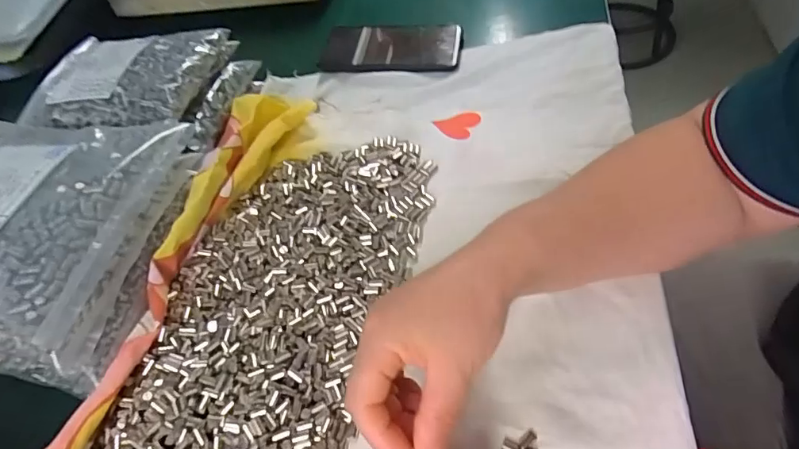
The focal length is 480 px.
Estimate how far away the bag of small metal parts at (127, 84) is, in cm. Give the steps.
Endpoints: (18, 121), (237, 42)
Actual span ≈ 22.7 cm
Span in pixels = √((237 − 18)² + (121 − 42)²) = 233 px
Depth = focal length × actual span / span in pixels = 480 × 22.7 / 233 = 46.8 cm
